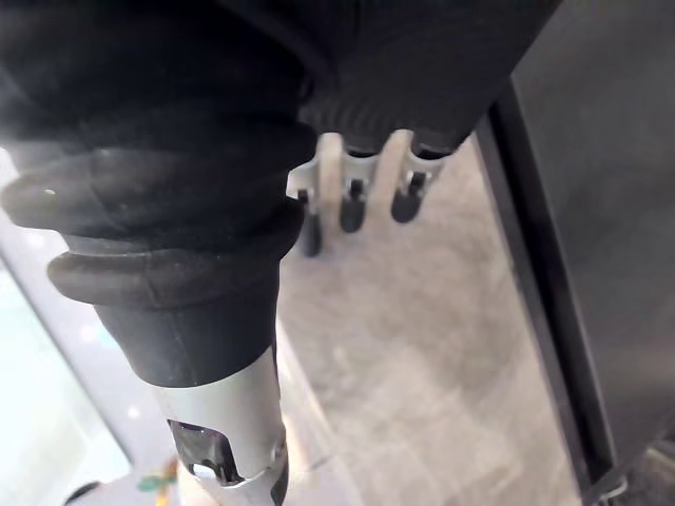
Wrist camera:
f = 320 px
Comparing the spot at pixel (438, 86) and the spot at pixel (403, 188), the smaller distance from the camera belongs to the spot at pixel (438, 86).
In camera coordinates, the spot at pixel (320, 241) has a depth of 7.5 inches.
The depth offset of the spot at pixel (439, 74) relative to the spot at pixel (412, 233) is -6.1 inches.
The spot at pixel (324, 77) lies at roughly 2.2 inches from the camera.
